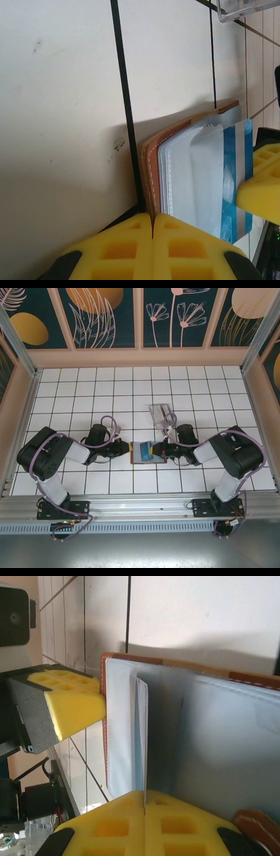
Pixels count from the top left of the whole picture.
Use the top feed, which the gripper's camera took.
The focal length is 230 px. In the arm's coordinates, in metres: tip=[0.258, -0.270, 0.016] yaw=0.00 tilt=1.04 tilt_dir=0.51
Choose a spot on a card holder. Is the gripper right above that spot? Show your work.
Card holder: at (150, 158)
Spot straight below the gripper: (134, 220)
Offset right in the picture ≈ -0.004 m
Offset up in the picture ≈ 0.027 m
Picture right, in the arm's axes = (cos(yaw), sin(yaw)) = (cos(0.00), sin(0.00)) = (1.000, 0.000)
Picture up, in the arm's axes = (-sin(yaw), cos(yaw)) = (0.000, 1.000)
Move = offset right × picture right + offset up × picture up = -0.004 × (1.000, 0.000) + 0.027 × (0.000, 1.000) = (-0.004, 0.027) m
Target = tip + move = (0.258, -0.270) + (-0.004, 0.027) = (0.254, -0.243) m
Distance to move = √((-0.004)² + 0.027²) = 0.027 m
Lined up (within 0.02 m)? 0.027 ≥ 0.02, so no
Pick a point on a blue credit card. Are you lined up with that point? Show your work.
Blue credit card: at (237, 175)
Spot straight below the gripper: (134, 220)
Offset right in the picture ≈ 0.074 m
Offset up in the picture ≈ 0.010 m
Picture right, in the arm's axes = (cos(yaw), sin(yaw)) = (cos(0.00), sin(0.00)) = (1.000, 0.000)
Picture up, in the arm's axes = (-sin(yaw), cos(yaw)) = (0.000, 1.000)
Move = offset right × picture right + offset up × picture up = 0.074 × (1.000, 0.000) + 0.010 × (0.000, 1.000) = (0.074, 0.010) m
Target = tip + move = (0.258, -0.270) + (0.074, 0.010) = (0.332, -0.260) m
Distance to move = √(0.074² + 0.010²) = 0.075 m
Lined up (within 0.02 m)? 0.075 ≥ 0.02, so no
